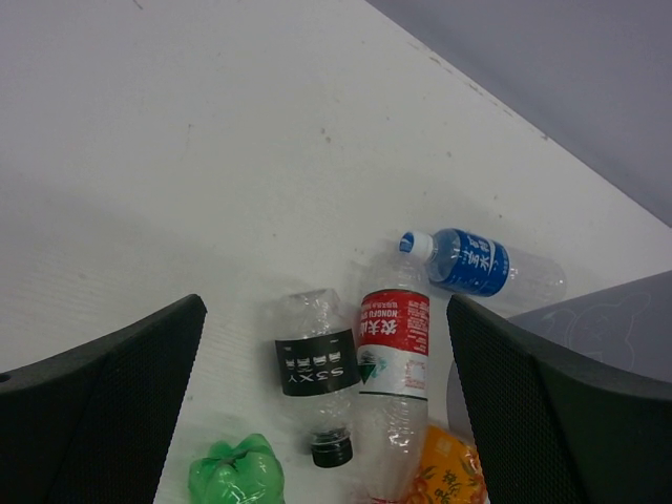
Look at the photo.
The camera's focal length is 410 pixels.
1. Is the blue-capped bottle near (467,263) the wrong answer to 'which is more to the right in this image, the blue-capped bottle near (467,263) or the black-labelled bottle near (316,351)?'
no
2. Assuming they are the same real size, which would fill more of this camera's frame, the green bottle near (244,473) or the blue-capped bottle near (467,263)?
the green bottle
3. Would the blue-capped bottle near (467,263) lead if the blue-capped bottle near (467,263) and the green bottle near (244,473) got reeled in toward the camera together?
no
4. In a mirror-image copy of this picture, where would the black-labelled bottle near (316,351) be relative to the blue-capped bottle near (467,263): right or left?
right
